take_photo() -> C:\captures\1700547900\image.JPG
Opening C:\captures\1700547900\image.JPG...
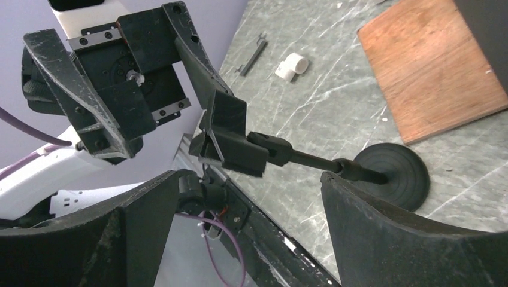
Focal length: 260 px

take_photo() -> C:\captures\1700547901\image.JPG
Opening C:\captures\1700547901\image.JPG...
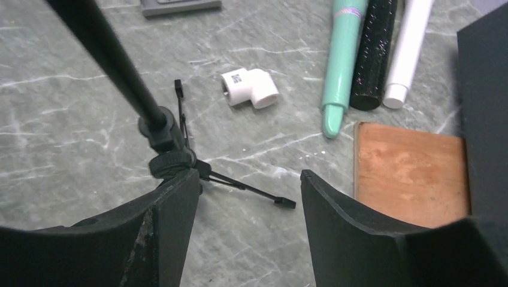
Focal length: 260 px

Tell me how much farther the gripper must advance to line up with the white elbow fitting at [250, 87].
I'd say 0.152 meters.
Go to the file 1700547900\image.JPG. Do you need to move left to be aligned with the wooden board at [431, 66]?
no
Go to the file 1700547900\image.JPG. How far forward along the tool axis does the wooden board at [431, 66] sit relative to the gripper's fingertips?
I'd say 0.230 meters.
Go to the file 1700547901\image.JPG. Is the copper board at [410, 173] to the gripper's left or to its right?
Right, I think.
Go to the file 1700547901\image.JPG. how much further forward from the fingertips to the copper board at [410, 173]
Close to 0.087 meters.
